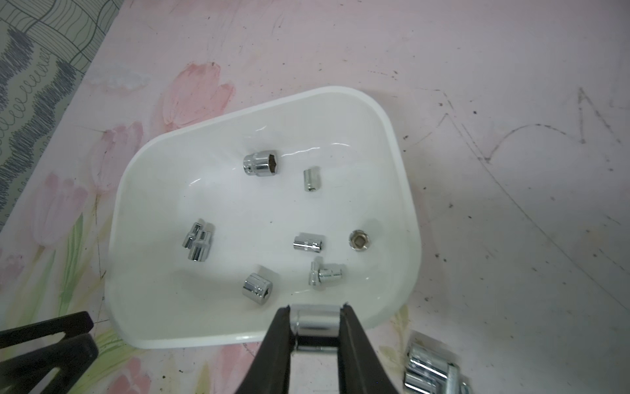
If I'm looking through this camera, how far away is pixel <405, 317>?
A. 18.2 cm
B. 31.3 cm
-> A
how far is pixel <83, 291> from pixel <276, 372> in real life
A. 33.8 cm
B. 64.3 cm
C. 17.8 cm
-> A
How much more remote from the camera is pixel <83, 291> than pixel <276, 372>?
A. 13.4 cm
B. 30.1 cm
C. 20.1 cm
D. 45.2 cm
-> C
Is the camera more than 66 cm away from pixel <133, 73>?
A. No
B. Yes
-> A
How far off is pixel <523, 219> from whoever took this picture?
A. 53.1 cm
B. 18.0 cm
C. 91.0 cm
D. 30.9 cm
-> B
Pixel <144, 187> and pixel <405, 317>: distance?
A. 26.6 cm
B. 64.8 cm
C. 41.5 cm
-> A
